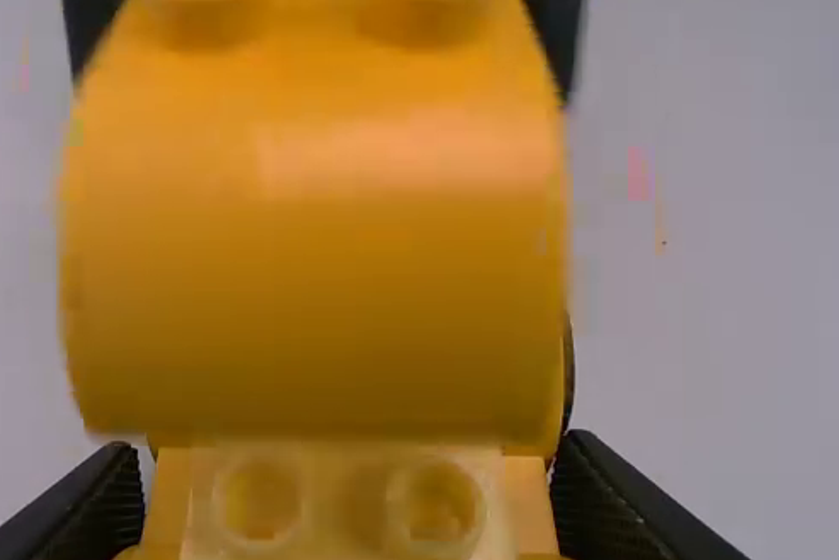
planar TCP move to the curved yellow-orange brick at 315,230: left: 2 mm / up: 55 mm
camera-to-curved yellow-orange brick at 315,230 distance: 41 mm
